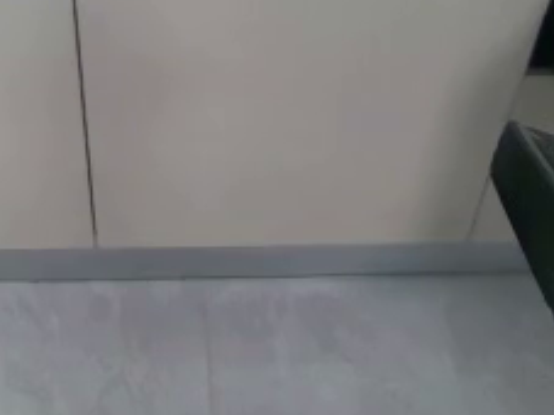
Which is nearer to the camera, would you say: pixel 357,374 or pixel 433,106?
Answer: Pixel 433,106
how far away is pixel 435,118 from the camera in this shot
Round it.
Answer: 0.77 metres
Could you estimate how far pixel 423,120 is from the camera? Round it.
Answer: 0.77 metres
